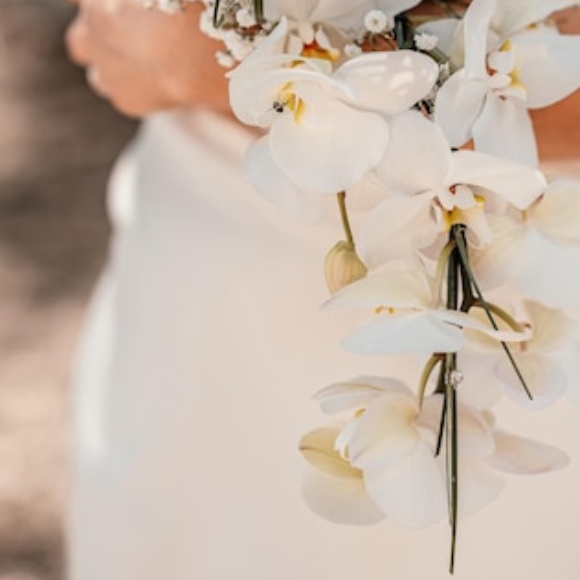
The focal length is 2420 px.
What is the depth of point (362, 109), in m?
1.134
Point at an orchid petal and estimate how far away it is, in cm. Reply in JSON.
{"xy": [547, 267], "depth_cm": 114.3}
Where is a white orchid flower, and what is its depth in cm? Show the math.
Pixel: (413, 456)
Edge pixels: (309, 435), (560, 465)
Apparent size = √((560 - 309)² + (465 - 435)²) = 253 px
True size ≈ 12.0 cm
Depth = focal length · true size / apparent size = 2420 · 12.0 / 253 = 114.8 cm
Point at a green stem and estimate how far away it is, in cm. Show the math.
Pixel: (483, 300)
Edge pixels: (452, 228), (531, 401)
Apparent size = √((531 - 452)² + (401 - 228)²) = 190 px
True size ≈ 8.9 cm
Depth = focal length · true size / apparent size = 2420 · 8.9 / 190 = 113.4 cm
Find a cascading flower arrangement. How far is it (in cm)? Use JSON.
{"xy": [397, 118], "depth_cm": 113.1}
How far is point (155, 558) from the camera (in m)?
1.727
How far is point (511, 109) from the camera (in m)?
1.167
